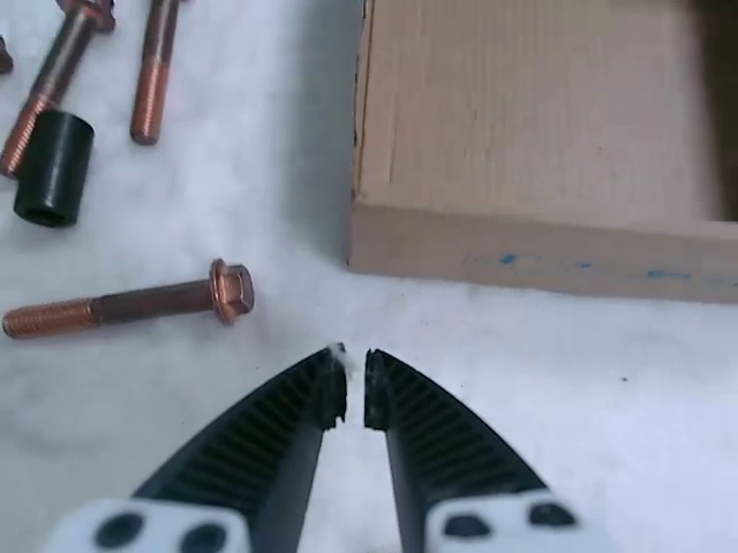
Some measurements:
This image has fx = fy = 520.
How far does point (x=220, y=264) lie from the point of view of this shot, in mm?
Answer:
168
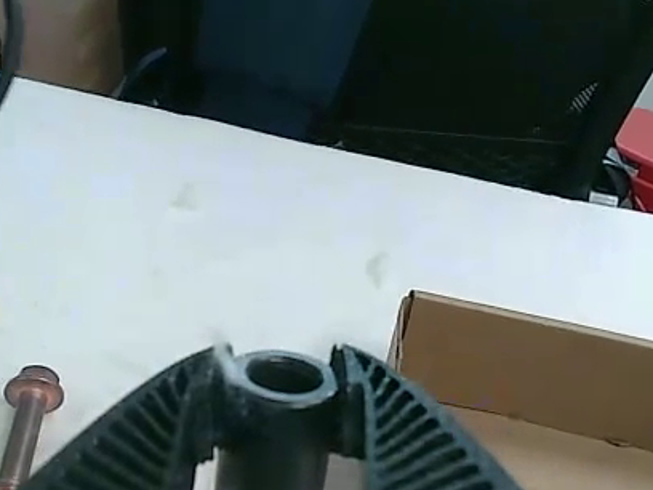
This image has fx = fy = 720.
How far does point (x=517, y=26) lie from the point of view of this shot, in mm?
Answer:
668
